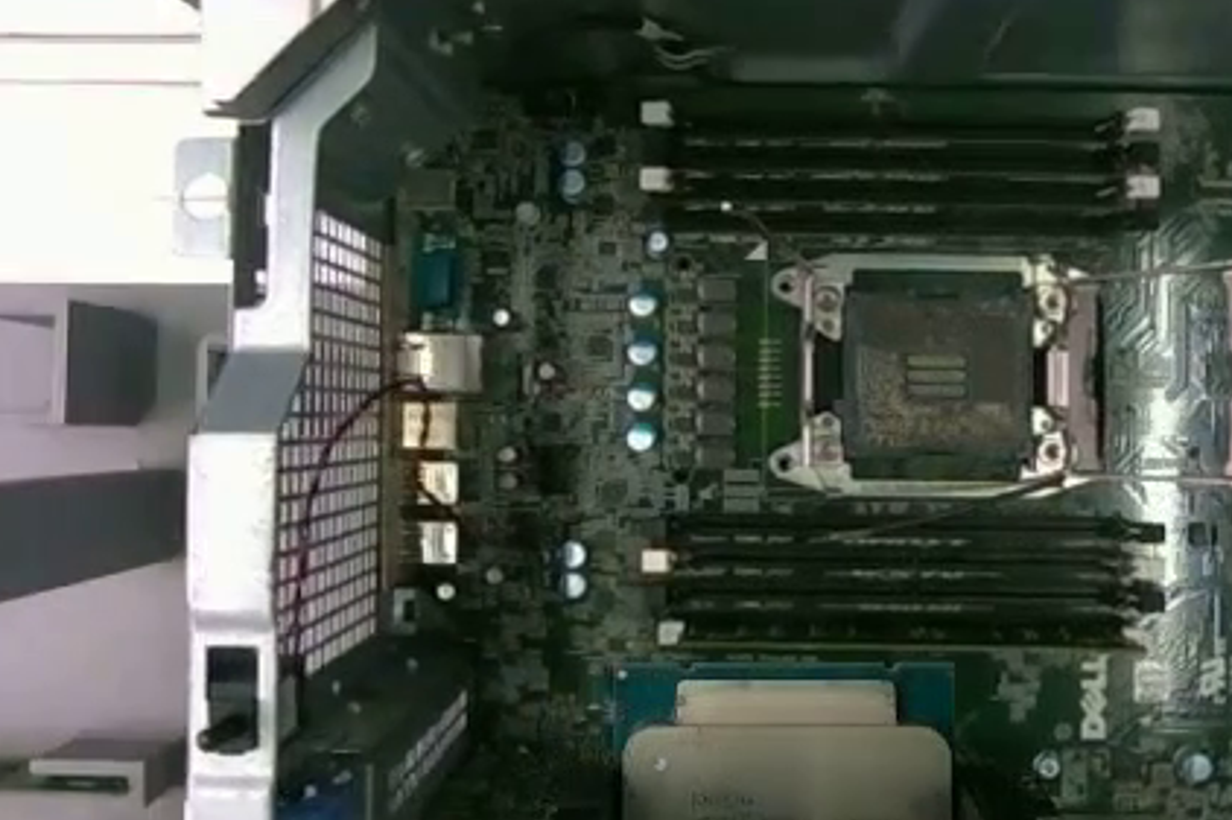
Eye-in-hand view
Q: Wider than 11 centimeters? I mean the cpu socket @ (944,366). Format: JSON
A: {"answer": false}
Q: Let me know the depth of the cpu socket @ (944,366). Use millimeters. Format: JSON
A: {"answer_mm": 361}
